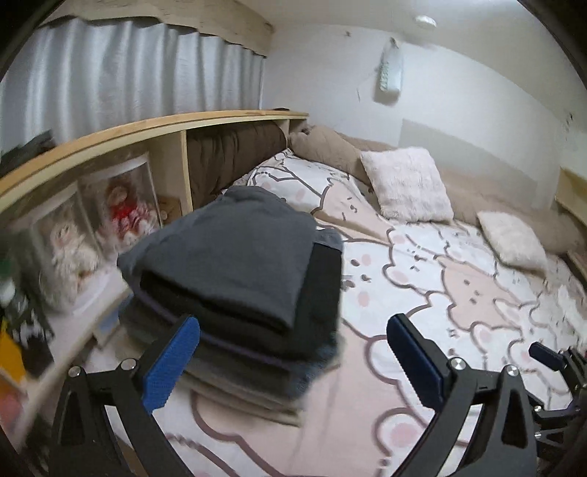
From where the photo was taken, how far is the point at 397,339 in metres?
0.092

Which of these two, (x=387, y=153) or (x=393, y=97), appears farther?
(x=393, y=97)

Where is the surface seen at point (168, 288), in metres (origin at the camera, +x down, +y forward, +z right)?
(0.041, 0.218, -0.133)

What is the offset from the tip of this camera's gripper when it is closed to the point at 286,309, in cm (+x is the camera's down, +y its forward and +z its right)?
(2.4, 9.0, -0.4)

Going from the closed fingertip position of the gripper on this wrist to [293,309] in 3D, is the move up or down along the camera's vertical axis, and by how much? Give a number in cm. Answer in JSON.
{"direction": "down", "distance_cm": 2.5}

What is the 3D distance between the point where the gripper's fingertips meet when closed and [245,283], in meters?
0.109

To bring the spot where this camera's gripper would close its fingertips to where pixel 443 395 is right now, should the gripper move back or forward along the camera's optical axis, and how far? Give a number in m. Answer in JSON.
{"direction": "back", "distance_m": 0.078}

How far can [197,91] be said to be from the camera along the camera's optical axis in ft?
2.260

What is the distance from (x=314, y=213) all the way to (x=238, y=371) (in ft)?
1.892

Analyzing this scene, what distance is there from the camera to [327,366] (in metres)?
0.298

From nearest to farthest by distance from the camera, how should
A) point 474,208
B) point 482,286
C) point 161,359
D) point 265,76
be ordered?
point 161,359 → point 482,286 → point 474,208 → point 265,76

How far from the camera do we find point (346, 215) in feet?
2.293

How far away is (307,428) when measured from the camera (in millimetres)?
222

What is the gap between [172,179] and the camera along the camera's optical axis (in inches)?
17.48

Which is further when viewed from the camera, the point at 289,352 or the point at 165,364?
the point at 289,352

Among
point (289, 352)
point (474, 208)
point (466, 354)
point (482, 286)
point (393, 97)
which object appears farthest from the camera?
point (393, 97)

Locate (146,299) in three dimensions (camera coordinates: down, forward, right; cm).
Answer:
(5.9, 22.7, -17.4)

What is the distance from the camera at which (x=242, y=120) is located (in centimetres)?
59.1

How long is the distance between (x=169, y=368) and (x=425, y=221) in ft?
3.262

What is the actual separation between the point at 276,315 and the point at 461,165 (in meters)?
1.437

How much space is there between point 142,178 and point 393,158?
2.962 feet

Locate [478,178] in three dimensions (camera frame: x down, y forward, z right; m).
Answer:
(-0.428, 0.941, 1.114)

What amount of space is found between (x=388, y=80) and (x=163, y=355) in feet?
4.372

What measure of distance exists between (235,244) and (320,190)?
53.0 cm

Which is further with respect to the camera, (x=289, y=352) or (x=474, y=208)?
(x=474, y=208)

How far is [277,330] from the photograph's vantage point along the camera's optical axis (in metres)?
0.209

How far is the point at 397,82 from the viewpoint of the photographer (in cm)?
82.6
